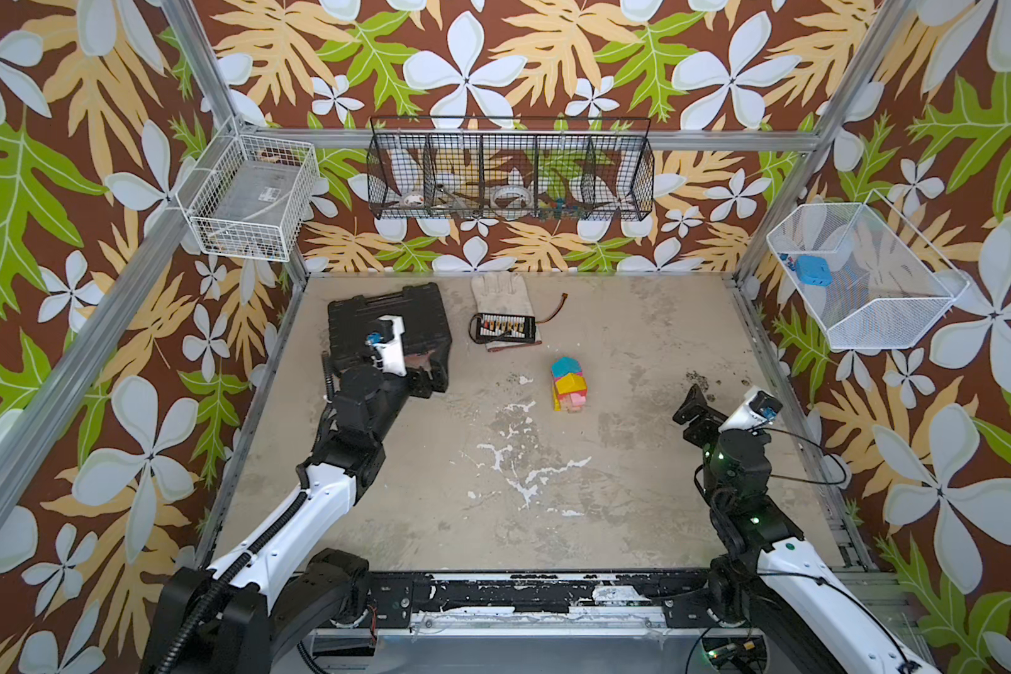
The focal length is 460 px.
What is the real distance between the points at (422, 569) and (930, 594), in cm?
80.7
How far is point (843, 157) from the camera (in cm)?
91.2
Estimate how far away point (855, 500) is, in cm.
88.1
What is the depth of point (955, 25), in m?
0.69
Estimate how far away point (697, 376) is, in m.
1.03
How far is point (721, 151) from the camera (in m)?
0.98
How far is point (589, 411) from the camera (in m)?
0.97
